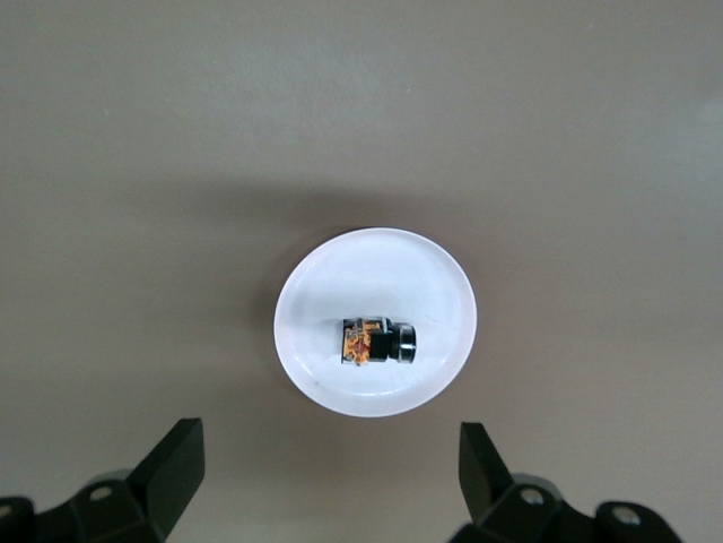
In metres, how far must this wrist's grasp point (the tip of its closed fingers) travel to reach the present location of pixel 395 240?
0.240

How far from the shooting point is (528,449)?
47.0 centimetres

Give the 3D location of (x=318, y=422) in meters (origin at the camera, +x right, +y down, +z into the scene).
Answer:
(-0.046, 0.148, 0.434)

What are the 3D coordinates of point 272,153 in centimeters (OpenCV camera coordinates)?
(-7.6, -9.9, 36.1)

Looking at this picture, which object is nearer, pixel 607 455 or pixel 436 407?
pixel 436 407

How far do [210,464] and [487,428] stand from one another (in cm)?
28.5

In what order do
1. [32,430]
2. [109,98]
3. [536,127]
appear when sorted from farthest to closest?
1. [32,430]
2. [536,127]
3. [109,98]

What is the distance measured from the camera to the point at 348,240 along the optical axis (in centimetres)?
37.6

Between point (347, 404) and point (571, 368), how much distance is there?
0.764ft

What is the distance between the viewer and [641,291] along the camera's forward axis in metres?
0.432

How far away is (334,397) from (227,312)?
0.129 m

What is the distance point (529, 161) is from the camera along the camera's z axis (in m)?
0.385

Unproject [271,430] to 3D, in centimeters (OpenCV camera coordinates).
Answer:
(-9.2, 15.5, 43.1)

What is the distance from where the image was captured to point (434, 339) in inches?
16.54

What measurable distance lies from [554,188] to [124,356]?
41.9 centimetres

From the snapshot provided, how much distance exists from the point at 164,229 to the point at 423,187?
0.224 metres

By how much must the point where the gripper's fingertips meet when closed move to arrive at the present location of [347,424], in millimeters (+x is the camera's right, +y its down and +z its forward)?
(-6, 92, 275)

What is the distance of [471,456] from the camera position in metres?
0.129

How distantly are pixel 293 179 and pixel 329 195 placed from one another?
1.30 inches

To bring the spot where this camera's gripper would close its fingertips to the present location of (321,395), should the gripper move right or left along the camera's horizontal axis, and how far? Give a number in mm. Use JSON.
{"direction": "left", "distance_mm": 30}

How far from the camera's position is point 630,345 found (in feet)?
1.471

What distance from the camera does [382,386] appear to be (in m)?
0.427

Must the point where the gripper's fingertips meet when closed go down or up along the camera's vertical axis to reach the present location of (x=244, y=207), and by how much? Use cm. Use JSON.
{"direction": "up", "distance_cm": 11.5}

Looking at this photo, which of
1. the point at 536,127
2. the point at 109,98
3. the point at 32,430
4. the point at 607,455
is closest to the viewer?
the point at 109,98

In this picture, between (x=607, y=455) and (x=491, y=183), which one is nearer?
(x=491, y=183)

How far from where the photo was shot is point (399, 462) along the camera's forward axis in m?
0.457

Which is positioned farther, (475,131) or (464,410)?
(464,410)
